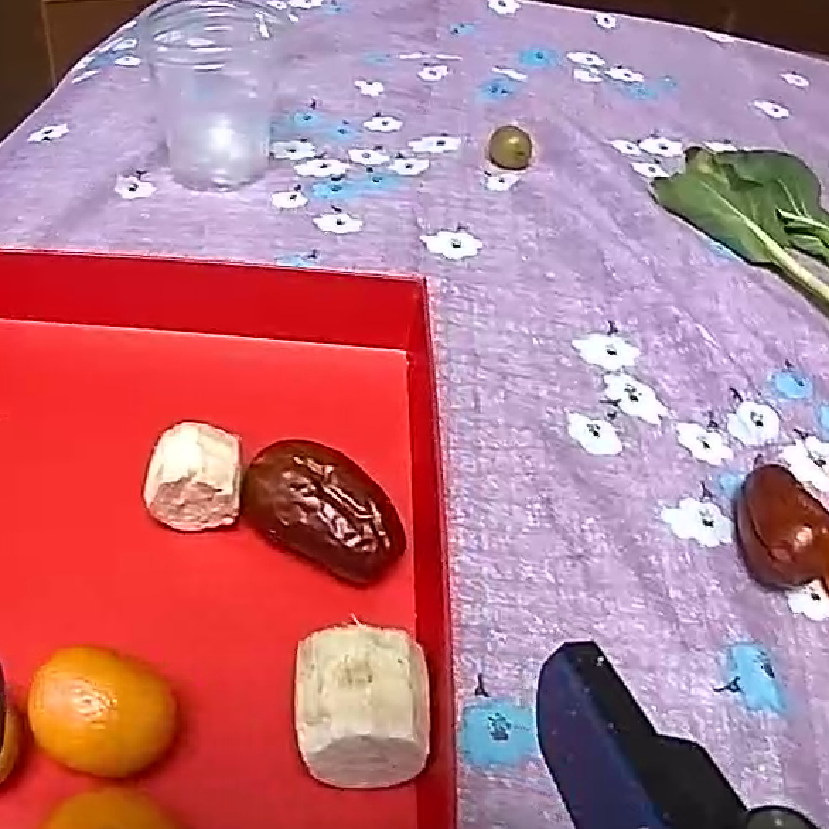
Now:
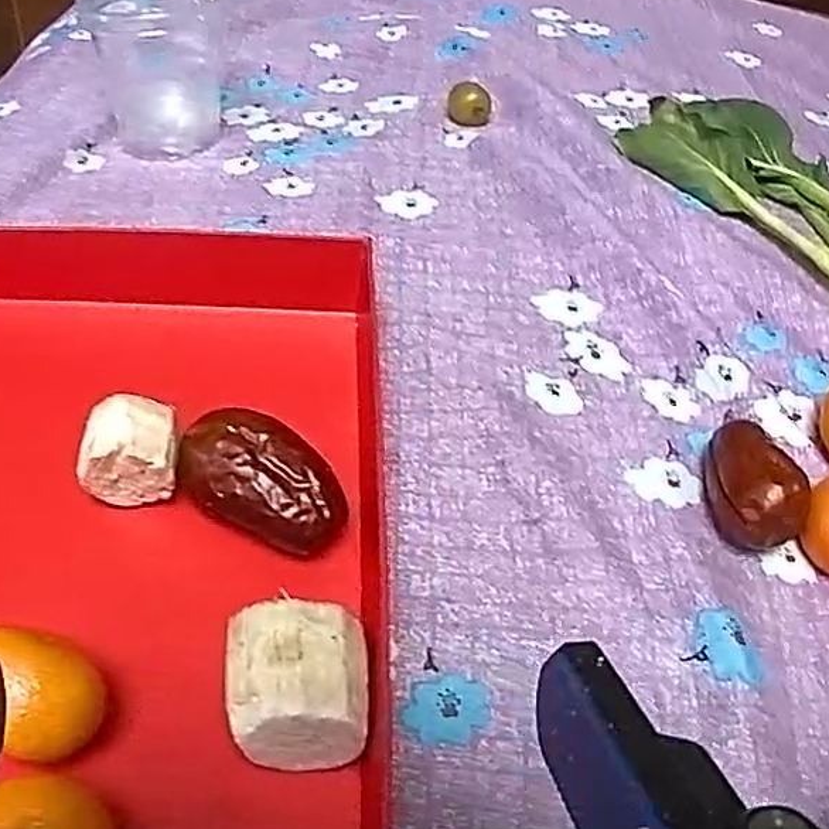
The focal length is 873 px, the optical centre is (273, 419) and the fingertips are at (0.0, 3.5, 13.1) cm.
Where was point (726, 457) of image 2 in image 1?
[757, 500]
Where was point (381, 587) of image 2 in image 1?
[436, 616]
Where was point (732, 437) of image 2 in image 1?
[763, 481]
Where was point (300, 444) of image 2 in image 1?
[362, 477]
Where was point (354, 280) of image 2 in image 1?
[408, 319]
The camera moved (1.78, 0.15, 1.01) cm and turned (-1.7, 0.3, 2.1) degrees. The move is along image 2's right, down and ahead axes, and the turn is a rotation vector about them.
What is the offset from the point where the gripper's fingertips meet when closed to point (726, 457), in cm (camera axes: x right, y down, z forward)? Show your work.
Same point in image 1: (757, 500)
Lens distortion: too large to triangulate
Depth: about 24.9 cm
Right of the camera: about 14.3 cm
Down from the camera: about 1.2 cm
Offset = (right, down, depth) - fingertips = (14.3, 1.2, 24.9) - (0.0, 3.5, 13.1) = (14.3, -2.3, 11.8) cm
If I closed now, would that point be between the fingertips? no
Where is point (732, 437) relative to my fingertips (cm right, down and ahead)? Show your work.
Same point in image 1: (763, 481)
Lens distortion: too large to triangulate
Depth: about 25.2 cm
Right of the camera: about 14.7 cm
Down from the camera: about 0.6 cm
Offset = (right, down, depth) - fingertips = (14.7, 0.6, 25.2) - (0.0, 3.5, 13.1) = (14.7, -2.9, 12.1) cm
If I closed now, would that point be between the fingertips? no
